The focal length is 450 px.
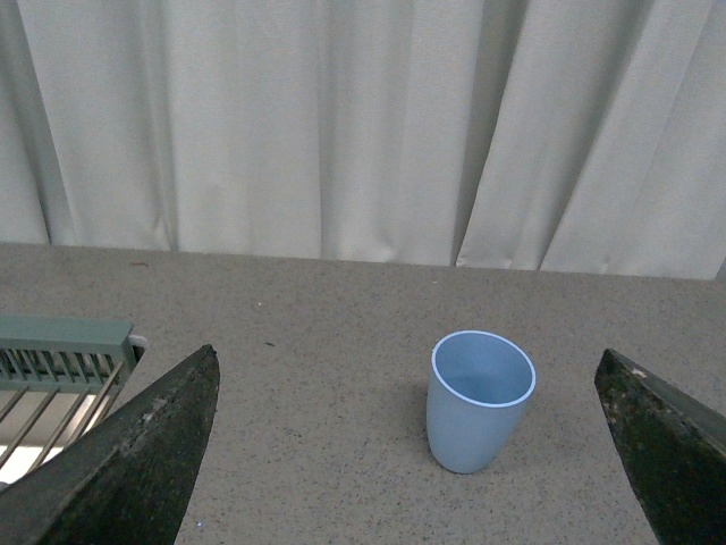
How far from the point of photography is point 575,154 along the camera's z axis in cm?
58.1

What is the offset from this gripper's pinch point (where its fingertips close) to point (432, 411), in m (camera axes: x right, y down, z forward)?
(0.048, 0.084, 0.260)

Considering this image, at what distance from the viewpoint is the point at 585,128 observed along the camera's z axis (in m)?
0.562

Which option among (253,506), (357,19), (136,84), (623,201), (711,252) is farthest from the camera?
(711,252)

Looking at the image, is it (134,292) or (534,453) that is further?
(134,292)

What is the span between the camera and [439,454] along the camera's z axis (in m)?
0.382

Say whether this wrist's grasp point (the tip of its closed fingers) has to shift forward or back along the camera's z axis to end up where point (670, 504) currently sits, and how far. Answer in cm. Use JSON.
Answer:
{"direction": "back", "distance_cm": 2.4}

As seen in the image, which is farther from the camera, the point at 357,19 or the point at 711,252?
the point at 711,252

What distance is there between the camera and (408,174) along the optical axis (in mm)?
582

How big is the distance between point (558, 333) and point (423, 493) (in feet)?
0.943

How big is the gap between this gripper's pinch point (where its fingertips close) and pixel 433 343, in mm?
433

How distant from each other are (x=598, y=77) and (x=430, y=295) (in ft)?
1.074

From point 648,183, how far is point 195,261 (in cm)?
62.4

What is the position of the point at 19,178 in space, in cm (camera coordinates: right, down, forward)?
(-45.3, -13.3, 59.3)

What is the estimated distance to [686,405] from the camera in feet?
0.255

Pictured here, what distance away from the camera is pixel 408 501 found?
365 millimetres

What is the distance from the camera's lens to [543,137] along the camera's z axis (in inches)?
21.87

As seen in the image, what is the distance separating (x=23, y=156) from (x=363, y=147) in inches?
17.39

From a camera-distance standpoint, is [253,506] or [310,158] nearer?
[253,506]

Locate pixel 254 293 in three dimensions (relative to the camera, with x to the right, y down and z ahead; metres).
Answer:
(-0.138, 0.018, 0.584)

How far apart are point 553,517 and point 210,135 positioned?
54.1 centimetres

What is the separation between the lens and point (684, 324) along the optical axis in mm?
588

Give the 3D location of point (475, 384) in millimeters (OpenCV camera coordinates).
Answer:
(102, 93, 403)

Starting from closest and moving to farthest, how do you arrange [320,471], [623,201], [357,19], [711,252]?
[320,471], [357,19], [623,201], [711,252]

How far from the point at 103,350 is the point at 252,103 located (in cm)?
32.1

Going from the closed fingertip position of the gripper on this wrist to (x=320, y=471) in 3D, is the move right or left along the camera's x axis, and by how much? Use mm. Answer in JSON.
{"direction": "left", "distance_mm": 44}

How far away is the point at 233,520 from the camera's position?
0.343m
